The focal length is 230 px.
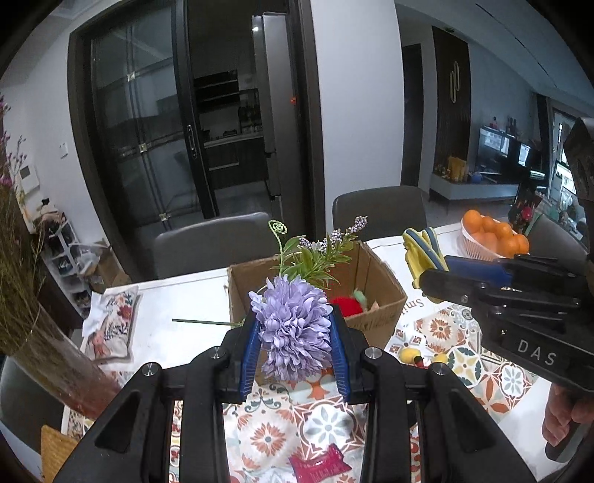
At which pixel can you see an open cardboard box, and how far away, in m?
(386, 294), 0.332 m

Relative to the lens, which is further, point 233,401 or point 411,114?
point 411,114

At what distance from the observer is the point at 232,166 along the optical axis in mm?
2992

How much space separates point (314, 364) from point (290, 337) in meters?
0.021

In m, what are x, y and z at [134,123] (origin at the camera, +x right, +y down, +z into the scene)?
(-0.986, -0.794, 0.982)

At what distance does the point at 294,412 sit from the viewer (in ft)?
0.963

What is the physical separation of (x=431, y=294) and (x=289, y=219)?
1676 mm

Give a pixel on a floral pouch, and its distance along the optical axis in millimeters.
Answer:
[111,323], 376 millimeters

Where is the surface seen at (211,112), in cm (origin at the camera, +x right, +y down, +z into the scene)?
(-121.5, -206.7, 274.1)

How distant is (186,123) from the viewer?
1.061 metres

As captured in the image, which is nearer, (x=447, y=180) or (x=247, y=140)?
(x=447, y=180)

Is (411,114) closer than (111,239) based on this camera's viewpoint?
No

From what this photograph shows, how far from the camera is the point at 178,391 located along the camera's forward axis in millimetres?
63

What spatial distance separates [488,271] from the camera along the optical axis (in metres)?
0.110

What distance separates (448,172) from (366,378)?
2849 mm

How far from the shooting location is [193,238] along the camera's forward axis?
0.587 m

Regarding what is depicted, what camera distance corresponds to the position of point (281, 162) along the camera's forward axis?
4.877 ft

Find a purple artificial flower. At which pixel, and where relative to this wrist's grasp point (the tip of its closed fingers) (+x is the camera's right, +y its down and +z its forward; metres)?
(293, 327), offset (0.000, -0.003, -0.036)

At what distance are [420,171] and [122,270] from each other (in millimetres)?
3426

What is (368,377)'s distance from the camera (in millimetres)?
69
